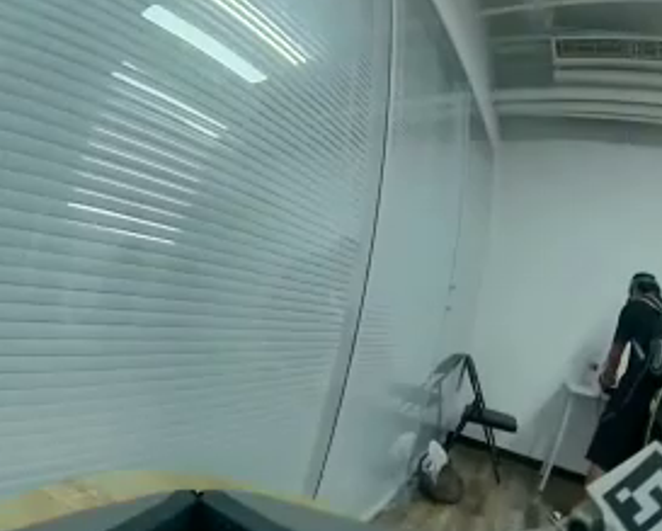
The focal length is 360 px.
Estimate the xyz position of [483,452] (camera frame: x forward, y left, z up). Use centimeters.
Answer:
(280.5, -128.3, -140.3)

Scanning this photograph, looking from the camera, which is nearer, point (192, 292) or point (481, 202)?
point (192, 292)

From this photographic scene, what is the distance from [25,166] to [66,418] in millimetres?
343

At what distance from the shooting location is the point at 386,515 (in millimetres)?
1748

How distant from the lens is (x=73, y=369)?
382mm

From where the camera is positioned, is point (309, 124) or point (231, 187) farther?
point (309, 124)

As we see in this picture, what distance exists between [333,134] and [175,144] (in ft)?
1.533

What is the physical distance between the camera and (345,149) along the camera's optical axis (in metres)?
0.942

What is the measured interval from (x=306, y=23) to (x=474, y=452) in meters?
3.049

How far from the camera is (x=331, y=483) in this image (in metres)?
1.104

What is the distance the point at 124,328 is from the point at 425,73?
1505 mm

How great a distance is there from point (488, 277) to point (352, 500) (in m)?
2.316

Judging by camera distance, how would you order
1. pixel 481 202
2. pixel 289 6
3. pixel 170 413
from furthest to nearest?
pixel 481 202 > pixel 289 6 > pixel 170 413

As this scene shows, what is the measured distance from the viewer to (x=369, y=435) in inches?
51.61

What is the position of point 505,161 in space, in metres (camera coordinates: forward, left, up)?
(3.222, -1.510, 0.873)

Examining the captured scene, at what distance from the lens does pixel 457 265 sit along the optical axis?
211.3cm

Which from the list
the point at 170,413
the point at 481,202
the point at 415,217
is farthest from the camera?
the point at 481,202

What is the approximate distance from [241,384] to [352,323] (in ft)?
1.472

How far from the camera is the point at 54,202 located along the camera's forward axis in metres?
0.350

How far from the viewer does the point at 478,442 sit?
2.812m

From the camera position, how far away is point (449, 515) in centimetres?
193.8

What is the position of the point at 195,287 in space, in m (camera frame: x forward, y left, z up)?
(0.560, 0.214, -0.034)

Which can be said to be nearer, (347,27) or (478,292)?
(347,27)
